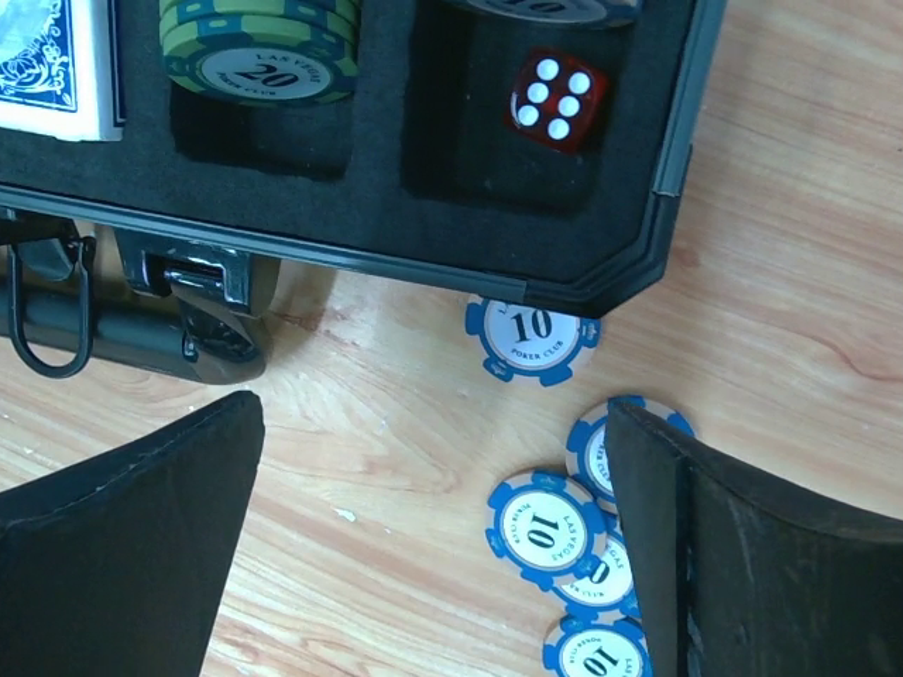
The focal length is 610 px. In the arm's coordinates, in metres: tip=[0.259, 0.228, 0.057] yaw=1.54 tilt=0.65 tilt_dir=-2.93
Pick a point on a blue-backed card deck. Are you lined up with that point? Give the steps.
Blue-backed card deck: at (48, 95)
Where the gripper would land if lowered straight down: (461, 359)
Error right in the image ≈ -0.077 m
Error up in the image ≈ 0.073 m
Image right, in the arm's axes = (cos(yaw), sin(yaw)) = (cos(1.54), sin(1.54)) = (0.031, 1.000)
Image up, in the arm's axes = (-sin(yaw), cos(yaw)) = (-1.000, 0.031)
Move = error right * image right + error up * image up = -0.077 * (0.031, 1.000) + 0.073 * (-1.000, 0.031) = (-0.075, -0.075) m
Target = tip + move = (0.259, 0.228) + (-0.075, -0.075) = (0.184, 0.153) m
Length of the move = sqrt((-0.075)^2 + (-0.075)^2) = 0.106 m
Lined up (within 0.02 m)? 0.106 >= 0.02, so no
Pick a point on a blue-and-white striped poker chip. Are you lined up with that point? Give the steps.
Blue-and-white striped poker chip: at (538, 342)
Where the gripper would land if lowered straight down: (461, 359)
Error right in the image ≈ 0.024 m
Error up in the image ≈ 0.007 m
Image right, in the arm's axes = (cos(yaw), sin(yaw)) = (cos(1.54), sin(1.54)) = (0.031, 1.000)
Image up, in the arm's axes = (-sin(yaw), cos(yaw)) = (-1.000, 0.031)
Move = error right * image right + error up * image up = 0.024 * (0.031, 1.000) + 0.007 * (-1.000, 0.031) = (-0.006, 0.024) m
Target = tip + move = (0.259, 0.228) + (-0.006, 0.024) = (0.253, 0.252) m
Length of the move = sqrt((-0.006)^2 + 0.024^2) = 0.025 m
Lined up (within 0.02 m)? 0.025 >= 0.02, so no
